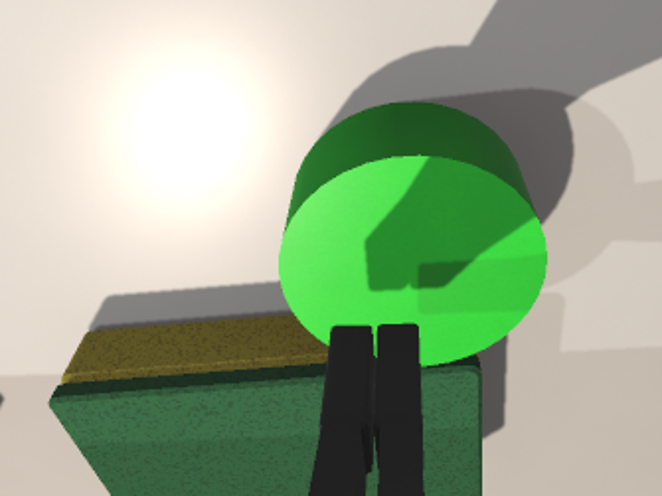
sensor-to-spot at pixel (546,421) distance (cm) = 18
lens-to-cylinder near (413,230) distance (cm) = 11
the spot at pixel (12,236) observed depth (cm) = 15
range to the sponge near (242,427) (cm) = 15
